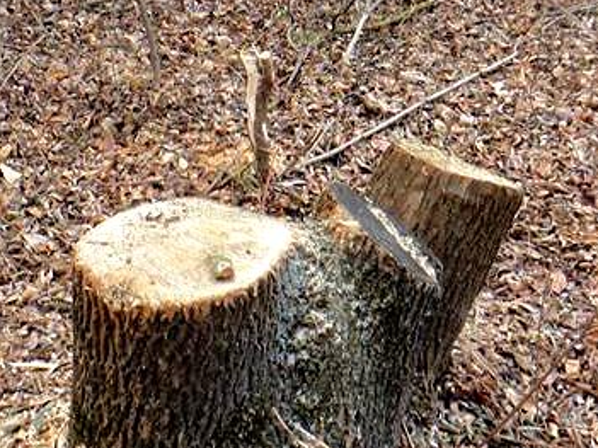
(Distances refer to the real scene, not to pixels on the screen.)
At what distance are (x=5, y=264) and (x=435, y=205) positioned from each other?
1.83 metres

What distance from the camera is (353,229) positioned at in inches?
91.1

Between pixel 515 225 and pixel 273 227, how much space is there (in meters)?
1.74

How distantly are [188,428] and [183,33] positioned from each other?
137 inches

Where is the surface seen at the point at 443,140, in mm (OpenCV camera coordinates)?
(695, -413, 4228)

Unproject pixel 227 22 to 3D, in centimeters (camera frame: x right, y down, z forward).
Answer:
(-45, -125, 525)

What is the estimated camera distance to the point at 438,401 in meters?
2.82

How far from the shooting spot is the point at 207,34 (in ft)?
16.8

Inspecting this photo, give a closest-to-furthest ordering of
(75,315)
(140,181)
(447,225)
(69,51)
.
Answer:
1. (75,315)
2. (447,225)
3. (140,181)
4. (69,51)

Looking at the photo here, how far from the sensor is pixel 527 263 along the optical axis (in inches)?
137

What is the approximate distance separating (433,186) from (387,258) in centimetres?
25

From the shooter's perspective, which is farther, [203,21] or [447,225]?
[203,21]

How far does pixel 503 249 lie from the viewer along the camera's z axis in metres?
3.55

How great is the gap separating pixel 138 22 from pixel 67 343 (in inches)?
104

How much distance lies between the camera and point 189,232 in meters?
2.12

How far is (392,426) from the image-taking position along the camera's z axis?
2513 mm

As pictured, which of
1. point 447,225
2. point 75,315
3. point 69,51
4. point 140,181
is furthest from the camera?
point 69,51

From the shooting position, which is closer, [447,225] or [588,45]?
[447,225]

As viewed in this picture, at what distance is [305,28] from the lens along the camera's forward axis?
17.0 ft

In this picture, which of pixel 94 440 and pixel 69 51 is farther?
pixel 69 51

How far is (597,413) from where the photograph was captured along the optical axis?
112 inches

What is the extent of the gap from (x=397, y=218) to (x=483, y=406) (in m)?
0.77

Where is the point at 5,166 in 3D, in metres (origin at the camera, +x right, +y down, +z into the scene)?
(-1.36, -0.27, 3.92)
